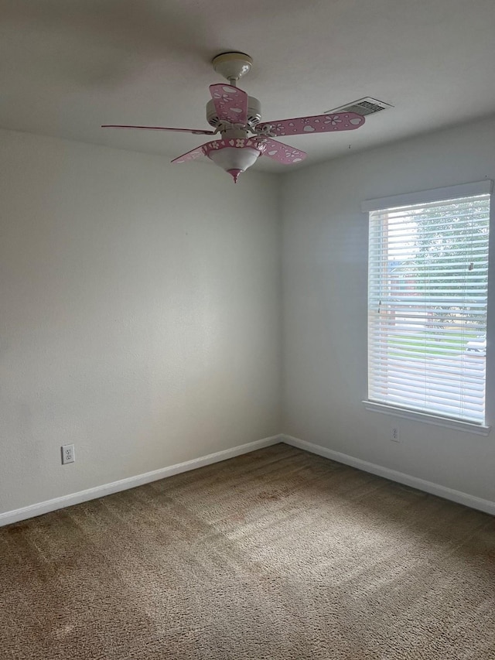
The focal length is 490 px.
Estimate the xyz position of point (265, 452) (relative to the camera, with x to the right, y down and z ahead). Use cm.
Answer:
(16, 110, 444)

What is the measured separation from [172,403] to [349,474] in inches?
59.8

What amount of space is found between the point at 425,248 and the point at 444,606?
222 cm

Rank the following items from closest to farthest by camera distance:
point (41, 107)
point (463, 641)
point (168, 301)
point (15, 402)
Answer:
point (463, 641) → point (41, 107) → point (15, 402) → point (168, 301)

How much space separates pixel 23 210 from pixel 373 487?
3094 millimetres

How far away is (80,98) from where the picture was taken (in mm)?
2590

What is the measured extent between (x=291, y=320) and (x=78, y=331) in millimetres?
1934

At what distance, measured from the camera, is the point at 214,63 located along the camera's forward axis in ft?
7.18

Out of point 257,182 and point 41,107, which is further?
point 257,182

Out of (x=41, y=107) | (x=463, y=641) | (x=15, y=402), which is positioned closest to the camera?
(x=463, y=641)

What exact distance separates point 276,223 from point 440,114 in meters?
1.83

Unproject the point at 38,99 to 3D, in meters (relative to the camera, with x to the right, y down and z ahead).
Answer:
(-1.10, -1.21, 2.59)

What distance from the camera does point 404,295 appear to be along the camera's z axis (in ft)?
11.9

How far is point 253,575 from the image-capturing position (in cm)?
257

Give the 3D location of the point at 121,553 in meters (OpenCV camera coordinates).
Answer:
(-0.71, 1.27, 2.79)

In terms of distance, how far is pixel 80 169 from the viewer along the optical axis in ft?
11.1

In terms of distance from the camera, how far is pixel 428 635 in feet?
6.94

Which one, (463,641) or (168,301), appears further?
(168,301)

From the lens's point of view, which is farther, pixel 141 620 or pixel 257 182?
pixel 257 182

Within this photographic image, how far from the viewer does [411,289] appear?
356 centimetres

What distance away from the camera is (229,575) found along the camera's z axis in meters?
2.58

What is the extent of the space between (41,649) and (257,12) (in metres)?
2.68

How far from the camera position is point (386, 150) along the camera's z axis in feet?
11.9
